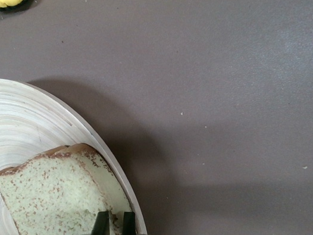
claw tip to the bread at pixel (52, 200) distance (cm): 4.9
